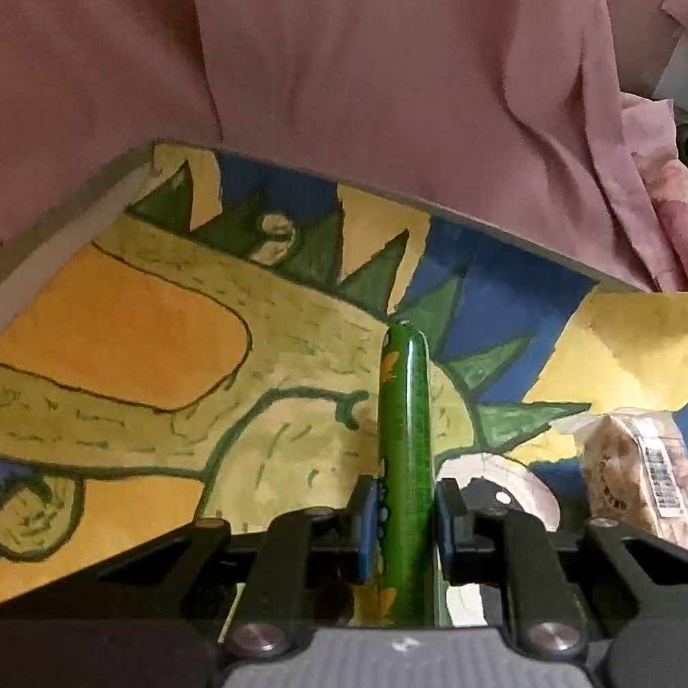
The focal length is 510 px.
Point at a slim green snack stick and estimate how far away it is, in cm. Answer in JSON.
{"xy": [409, 575], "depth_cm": 12.3}
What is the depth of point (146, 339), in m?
0.202
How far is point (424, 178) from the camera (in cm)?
34.3
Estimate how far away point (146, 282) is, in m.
0.222
